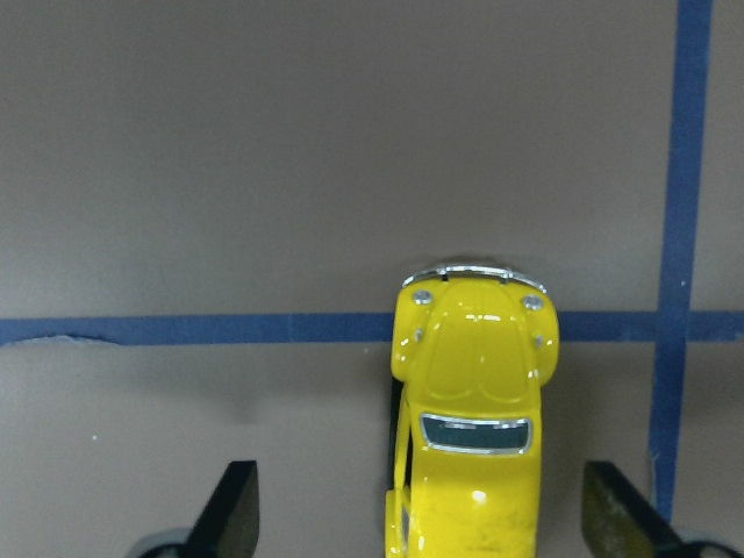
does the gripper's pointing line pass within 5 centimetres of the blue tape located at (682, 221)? no
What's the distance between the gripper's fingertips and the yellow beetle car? Around 5.1 centimetres to the yellow beetle car.
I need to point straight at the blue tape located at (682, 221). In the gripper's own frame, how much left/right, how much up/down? Move the gripper 8.2 centimetres right and 7.5 centimetres up.
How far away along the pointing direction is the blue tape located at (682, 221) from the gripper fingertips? Approximately 1.2 centimetres.
